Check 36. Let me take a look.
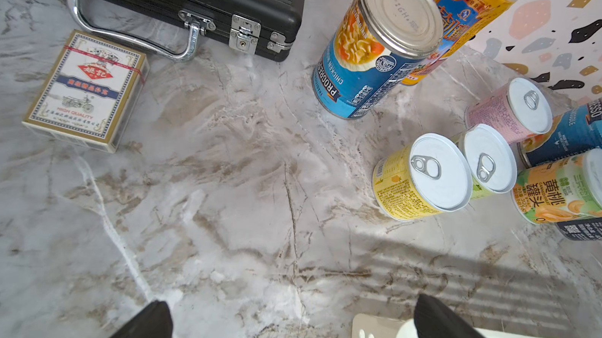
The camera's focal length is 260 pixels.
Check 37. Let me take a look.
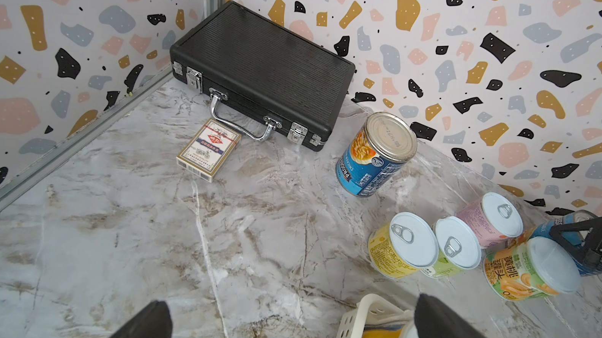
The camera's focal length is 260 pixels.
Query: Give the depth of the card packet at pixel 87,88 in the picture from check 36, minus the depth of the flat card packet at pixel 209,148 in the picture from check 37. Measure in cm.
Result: -17.8 cm
